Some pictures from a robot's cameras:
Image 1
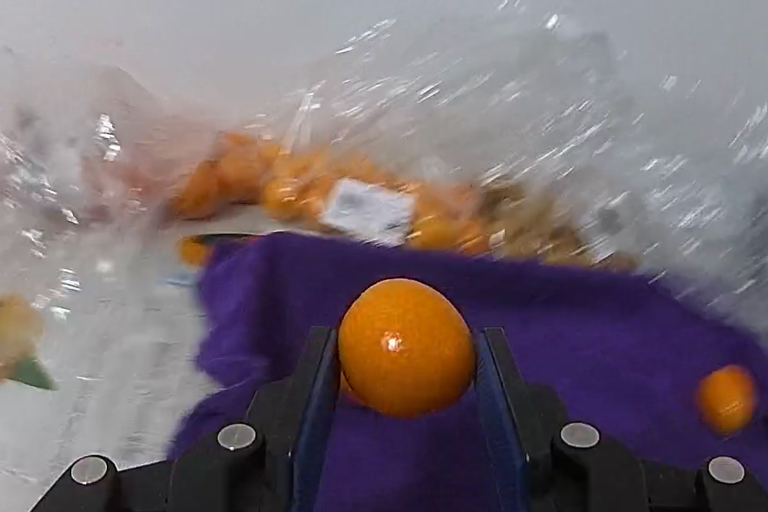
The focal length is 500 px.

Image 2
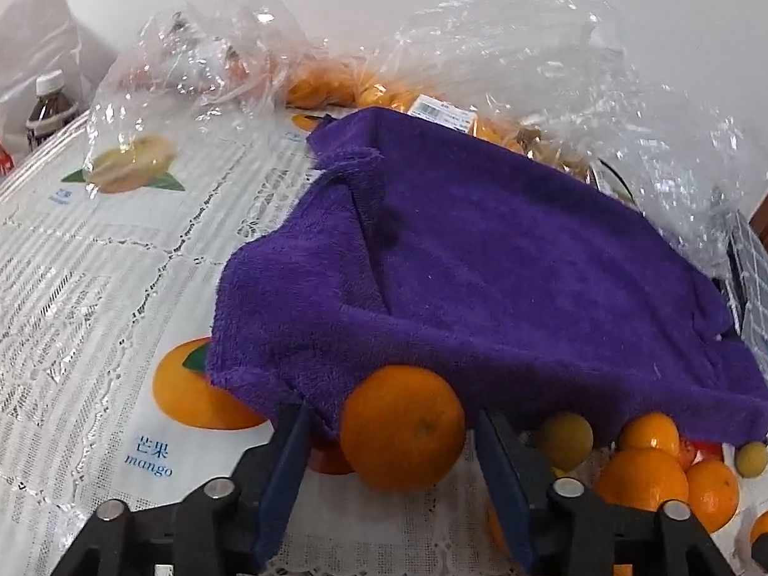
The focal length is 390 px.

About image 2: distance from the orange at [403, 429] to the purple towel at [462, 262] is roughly 12.6 centimetres
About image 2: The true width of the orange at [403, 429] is 3.8 centimetres.
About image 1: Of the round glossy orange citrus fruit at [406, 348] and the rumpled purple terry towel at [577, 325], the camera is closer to the round glossy orange citrus fruit.
